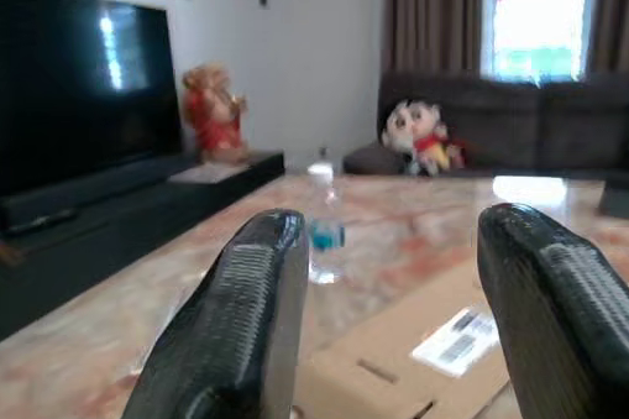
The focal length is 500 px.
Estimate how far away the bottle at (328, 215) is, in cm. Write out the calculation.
True size ≈ 3.7 cm
Opposite edges: (308, 215), (340, 215)
Size in pixels = 340 − 308 = 32 px
Depth = focal length × true size ÷ size in pixels = 500 × 3.7 ÷ 32 = 57.8 cm
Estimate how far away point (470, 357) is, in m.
0.418
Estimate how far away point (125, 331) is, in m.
0.501
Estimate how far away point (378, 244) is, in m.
0.719
